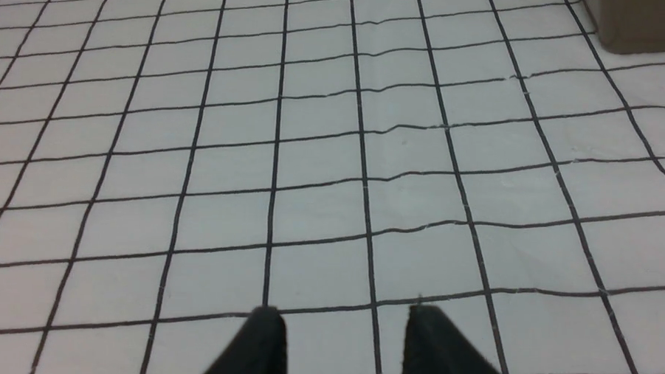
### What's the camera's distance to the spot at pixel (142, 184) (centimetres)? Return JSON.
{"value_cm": 36.3}

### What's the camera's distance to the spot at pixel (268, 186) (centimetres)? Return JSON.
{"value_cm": 35.1}

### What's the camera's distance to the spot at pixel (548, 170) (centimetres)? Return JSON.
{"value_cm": 33.7}

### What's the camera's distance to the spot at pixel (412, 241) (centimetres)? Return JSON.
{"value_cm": 31.1}

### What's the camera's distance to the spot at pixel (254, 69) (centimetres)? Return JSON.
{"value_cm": 43.5}

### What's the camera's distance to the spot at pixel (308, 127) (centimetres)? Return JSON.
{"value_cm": 38.4}

